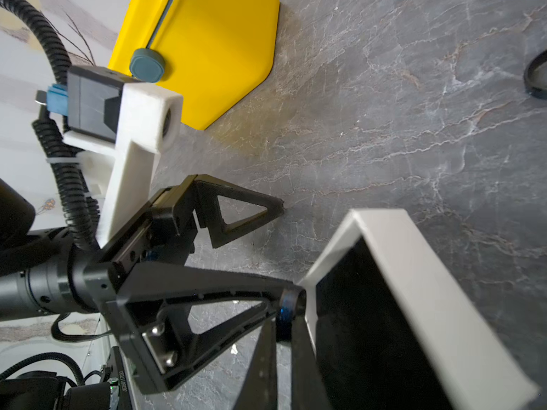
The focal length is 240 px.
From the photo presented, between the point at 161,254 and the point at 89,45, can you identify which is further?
the point at 89,45

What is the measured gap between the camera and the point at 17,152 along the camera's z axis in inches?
19.19

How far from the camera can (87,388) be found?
386mm

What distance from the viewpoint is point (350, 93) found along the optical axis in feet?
0.653

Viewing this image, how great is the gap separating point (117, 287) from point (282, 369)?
0.128 meters

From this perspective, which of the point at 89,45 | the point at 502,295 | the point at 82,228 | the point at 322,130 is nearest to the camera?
the point at 502,295

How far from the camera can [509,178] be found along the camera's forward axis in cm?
11.2

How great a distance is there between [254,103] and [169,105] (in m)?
0.208

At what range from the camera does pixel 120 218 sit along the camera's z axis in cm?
14.6

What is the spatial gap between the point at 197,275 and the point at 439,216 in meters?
0.132

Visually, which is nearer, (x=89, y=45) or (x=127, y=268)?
(x=127, y=268)

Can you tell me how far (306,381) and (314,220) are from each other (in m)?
0.135

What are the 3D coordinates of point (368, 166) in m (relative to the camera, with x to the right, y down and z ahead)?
(0.068, -0.026, 0.170)

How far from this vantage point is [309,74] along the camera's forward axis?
0.815 ft

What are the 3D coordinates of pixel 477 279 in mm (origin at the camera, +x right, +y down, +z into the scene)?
(97, 33, 112)

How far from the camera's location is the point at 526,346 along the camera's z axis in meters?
0.096

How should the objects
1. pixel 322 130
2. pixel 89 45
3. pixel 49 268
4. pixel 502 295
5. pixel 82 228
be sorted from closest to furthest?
pixel 502 295 < pixel 82 228 < pixel 49 268 < pixel 322 130 < pixel 89 45

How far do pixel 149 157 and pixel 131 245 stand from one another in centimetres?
5.2

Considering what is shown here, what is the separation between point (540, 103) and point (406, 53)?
0.290ft

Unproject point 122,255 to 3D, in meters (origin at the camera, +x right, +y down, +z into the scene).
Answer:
(-0.083, 0.026, 0.136)

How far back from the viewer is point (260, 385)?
66mm

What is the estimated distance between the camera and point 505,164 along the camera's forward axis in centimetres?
11.4

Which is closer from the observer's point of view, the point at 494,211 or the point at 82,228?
the point at 494,211
